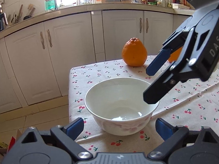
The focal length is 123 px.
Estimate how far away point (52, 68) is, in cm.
88.6
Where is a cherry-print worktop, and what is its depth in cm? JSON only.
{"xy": [187, 104], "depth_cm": 23.2}
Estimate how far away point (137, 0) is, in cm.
124.6
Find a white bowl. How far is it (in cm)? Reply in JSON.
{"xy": [121, 104], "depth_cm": 22.5}
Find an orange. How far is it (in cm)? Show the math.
Position in the image: (134, 52)
Edge pixels: (125, 43), (143, 64)
Size in pixels = √((143 - 125)² + (64 - 43)²) = 28 px
Actual size ≈ 8.8 cm
Distance = focal length × actual size / size in pixels = 123 × 8.8 / 28 = 38.7 cm
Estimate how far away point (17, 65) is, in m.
0.727
